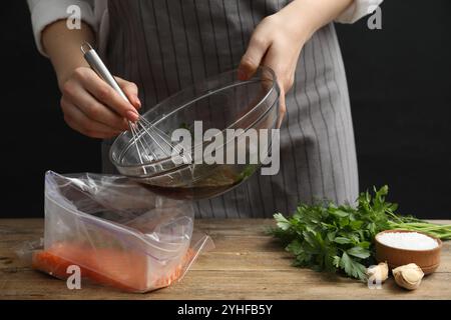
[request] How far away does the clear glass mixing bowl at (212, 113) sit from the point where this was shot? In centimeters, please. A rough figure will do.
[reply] approx. 150cm
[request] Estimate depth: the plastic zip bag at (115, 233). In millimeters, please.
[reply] approx. 1361mm
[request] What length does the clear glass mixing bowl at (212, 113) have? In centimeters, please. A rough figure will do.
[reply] approx. 23cm
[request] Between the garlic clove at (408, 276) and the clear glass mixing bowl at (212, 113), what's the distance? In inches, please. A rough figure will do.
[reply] approx. 14in
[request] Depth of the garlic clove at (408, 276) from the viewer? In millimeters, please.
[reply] approx. 1336mm
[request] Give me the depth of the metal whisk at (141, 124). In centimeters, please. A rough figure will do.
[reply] approx. 145cm
